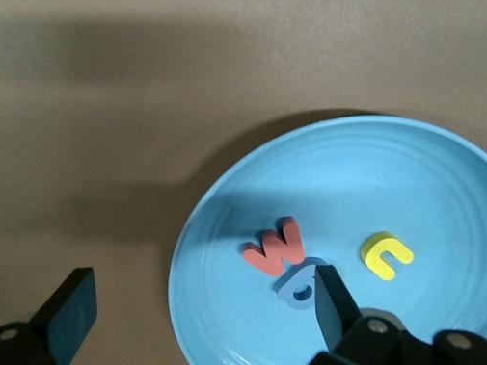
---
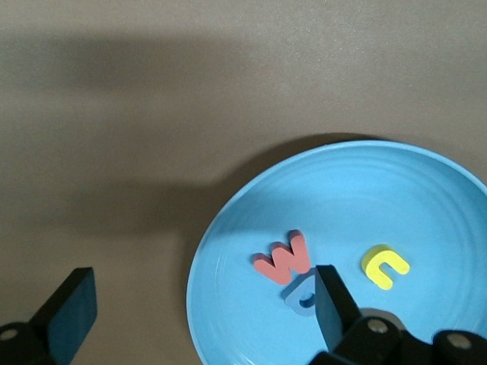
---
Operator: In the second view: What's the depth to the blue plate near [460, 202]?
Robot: 0.216 m
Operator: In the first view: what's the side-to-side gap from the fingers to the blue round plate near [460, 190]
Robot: 0.134 m right
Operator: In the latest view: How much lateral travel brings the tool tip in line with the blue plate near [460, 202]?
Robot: 0.145 m right
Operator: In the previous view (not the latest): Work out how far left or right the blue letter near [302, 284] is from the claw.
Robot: 0.052 m right
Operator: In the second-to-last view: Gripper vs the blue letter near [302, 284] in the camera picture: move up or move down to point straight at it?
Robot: down
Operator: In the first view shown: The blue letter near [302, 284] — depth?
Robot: 0.212 m
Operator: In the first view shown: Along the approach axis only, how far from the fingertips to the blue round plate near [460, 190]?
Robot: 0.037 m
